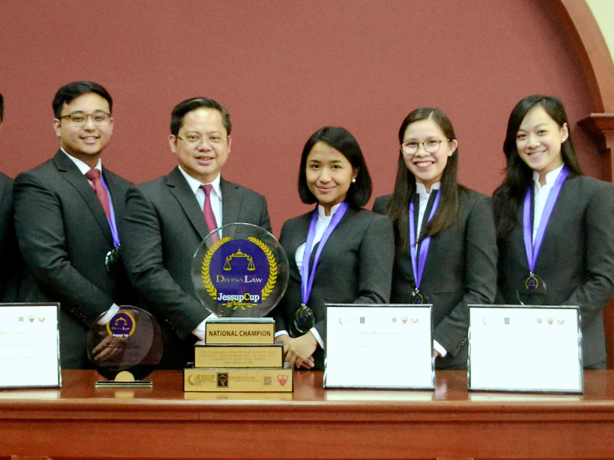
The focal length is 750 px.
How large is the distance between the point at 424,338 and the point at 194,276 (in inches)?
22.6

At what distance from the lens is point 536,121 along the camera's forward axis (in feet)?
8.76

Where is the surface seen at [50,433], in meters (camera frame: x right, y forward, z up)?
(-0.55, 1.57, -0.44)

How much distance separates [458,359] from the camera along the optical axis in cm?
242

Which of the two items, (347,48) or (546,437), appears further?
(347,48)

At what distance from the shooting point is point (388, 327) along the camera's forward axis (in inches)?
70.2

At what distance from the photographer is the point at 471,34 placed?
389cm

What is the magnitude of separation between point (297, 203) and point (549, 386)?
85.3 inches

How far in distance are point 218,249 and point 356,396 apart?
49 cm

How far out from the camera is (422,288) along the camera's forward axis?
246cm

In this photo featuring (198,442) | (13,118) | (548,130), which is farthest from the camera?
(13,118)

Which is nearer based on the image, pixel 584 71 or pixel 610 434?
pixel 610 434

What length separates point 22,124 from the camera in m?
3.66

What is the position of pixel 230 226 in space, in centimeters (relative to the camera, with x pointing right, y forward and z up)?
(-19, 185, 1)

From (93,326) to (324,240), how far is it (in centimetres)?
84

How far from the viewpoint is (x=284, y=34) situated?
381cm

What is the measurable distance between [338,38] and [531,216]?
1614 millimetres

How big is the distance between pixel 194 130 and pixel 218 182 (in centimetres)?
20

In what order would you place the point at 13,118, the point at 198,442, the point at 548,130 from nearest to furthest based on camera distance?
the point at 198,442 → the point at 548,130 → the point at 13,118

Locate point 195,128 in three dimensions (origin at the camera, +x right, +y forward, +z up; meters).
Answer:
(-0.37, 2.47, 0.34)

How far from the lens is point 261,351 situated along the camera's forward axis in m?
1.77

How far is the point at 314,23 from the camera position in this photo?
3.83m
